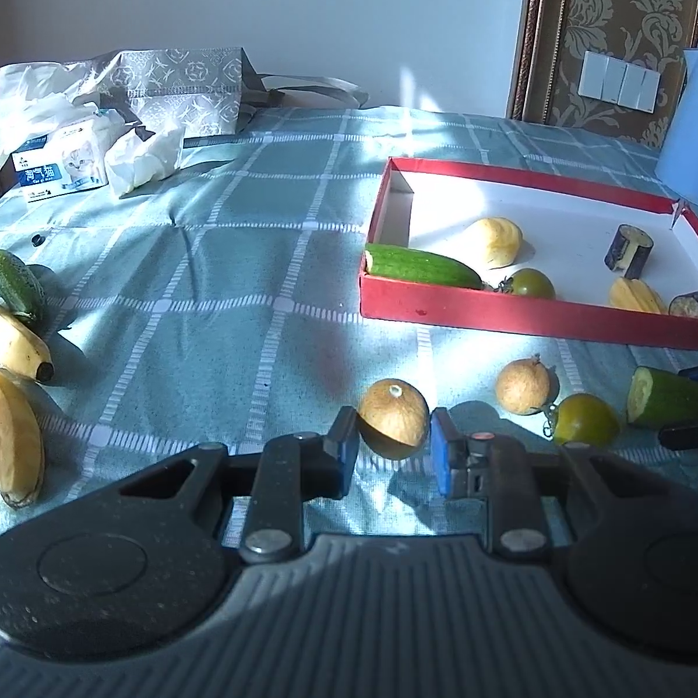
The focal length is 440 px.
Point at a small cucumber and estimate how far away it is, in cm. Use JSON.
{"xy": [395, 262], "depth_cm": 26.0}
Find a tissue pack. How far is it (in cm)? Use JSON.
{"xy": [59, 162], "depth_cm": 36.1}
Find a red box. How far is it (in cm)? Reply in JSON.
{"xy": [567, 218], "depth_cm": 38.7}
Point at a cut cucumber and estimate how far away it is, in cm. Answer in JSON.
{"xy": [661, 399], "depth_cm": 19.5}
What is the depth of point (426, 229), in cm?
35.3
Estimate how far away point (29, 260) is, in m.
0.295
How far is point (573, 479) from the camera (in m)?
0.081
